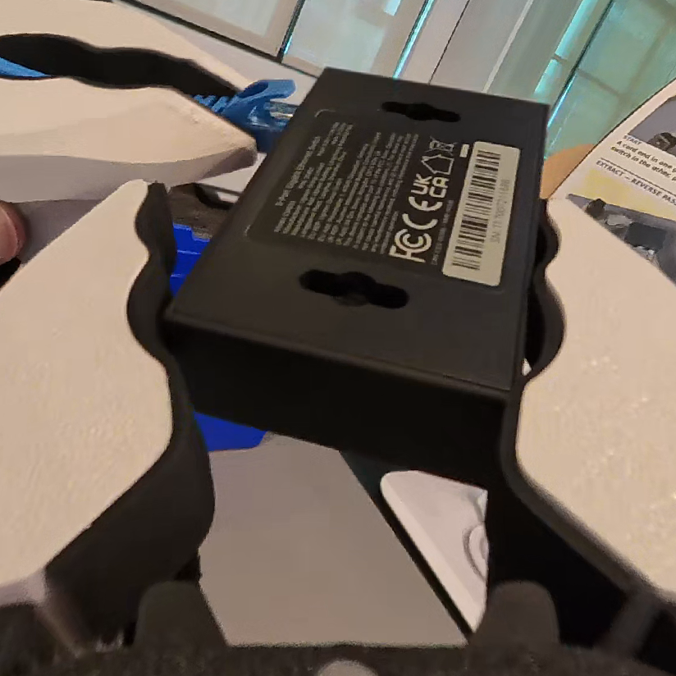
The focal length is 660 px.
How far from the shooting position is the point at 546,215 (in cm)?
11.2

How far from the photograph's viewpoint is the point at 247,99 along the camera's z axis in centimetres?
14.7

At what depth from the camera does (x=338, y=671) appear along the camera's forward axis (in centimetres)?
5.5

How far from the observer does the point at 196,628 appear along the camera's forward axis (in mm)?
61

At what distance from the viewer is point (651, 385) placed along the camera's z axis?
0.270 feet

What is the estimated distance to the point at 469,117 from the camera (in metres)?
0.134
